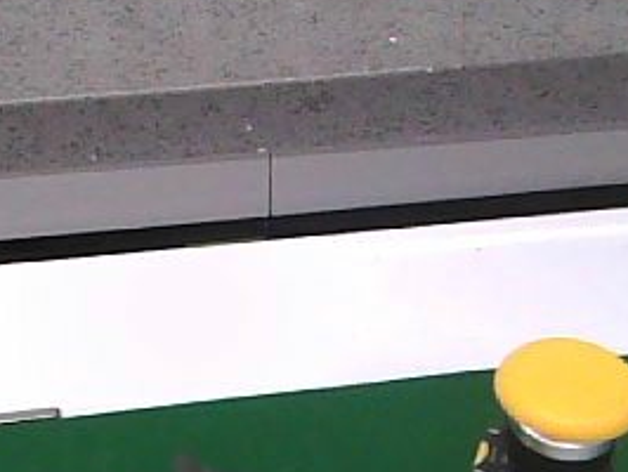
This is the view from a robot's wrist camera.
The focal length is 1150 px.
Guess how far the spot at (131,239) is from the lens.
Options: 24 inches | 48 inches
24 inches
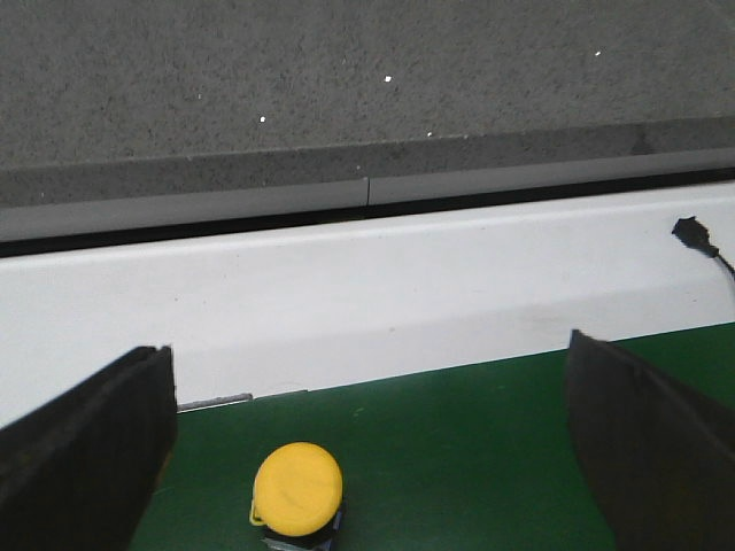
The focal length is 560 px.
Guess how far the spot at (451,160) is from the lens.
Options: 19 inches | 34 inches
19 inches
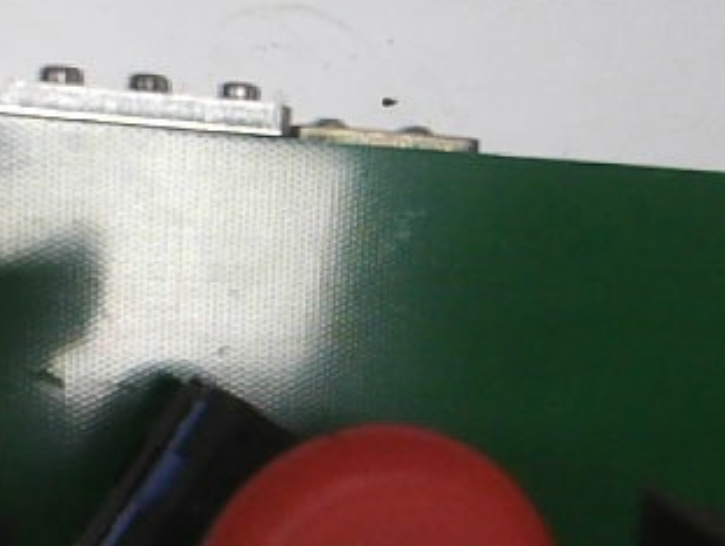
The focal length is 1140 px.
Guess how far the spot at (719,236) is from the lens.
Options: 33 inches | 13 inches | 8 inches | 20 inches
8 inches
